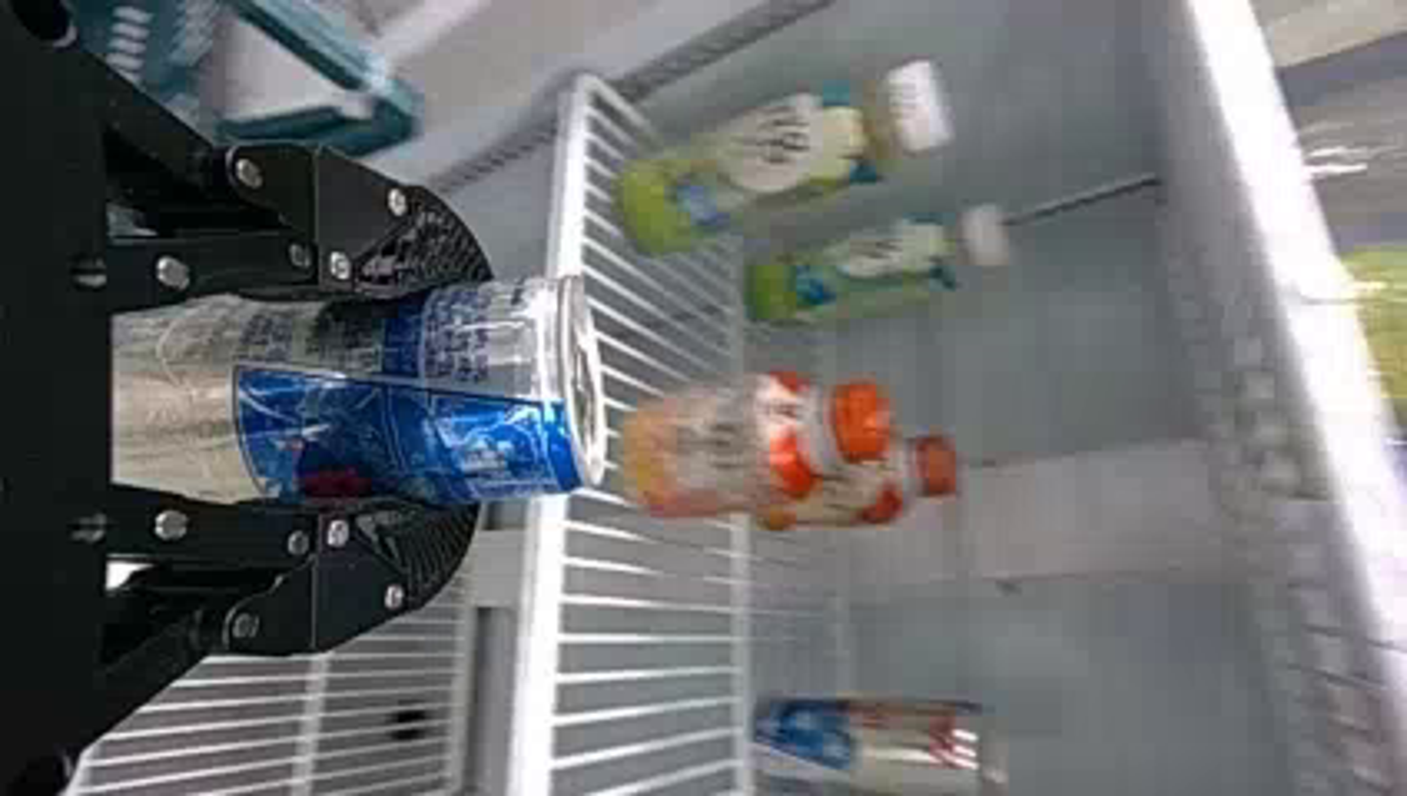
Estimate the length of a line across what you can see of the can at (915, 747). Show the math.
Actual span ≈ 13.7 cm
Opposite edges: (754, 747), (1003, 747)
Span in pixels = 1003 - 754 = 249 px
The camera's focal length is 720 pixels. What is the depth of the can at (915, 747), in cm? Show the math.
Distance from the camera = focal length * actual span / span in pixels = 720 * 13.7 / 249 = 39.6 cm
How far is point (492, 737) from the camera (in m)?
0.79
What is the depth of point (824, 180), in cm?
35.6
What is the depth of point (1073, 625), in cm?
50.2
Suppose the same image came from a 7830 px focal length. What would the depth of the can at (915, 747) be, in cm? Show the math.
Distance from the camera = focal length * actual span / span in pixels = 7830 * 13.7 / 249 = 430.8 cm
